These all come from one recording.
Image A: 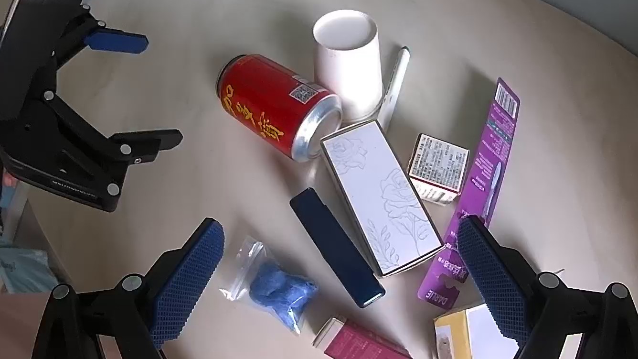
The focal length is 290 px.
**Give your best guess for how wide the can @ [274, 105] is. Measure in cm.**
around 5.9 cm

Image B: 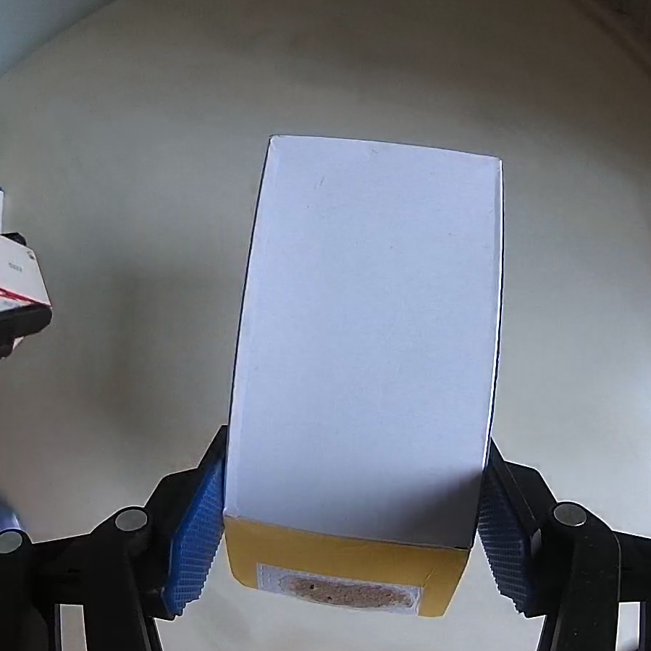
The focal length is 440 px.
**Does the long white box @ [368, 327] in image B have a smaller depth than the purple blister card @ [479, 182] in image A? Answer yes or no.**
yes

